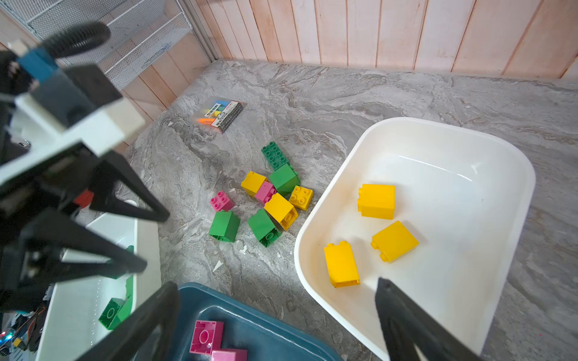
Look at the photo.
If the image were flipped left-to-right, on which side of the yellow lego at [344, 276] would the pink lego at [207, 334] be, left or right? right
If this photo were turned upside down, would the yellow lego at [344, 276] show up to the left or right of the pink lego at [207, 334]? left
Suppose the image is rotated 180 degrees. Which of the pink lego at [207, 334] or the dark green oblong lego at [263, 228] would end up nearer the bottom edge? the dark green oblong lego
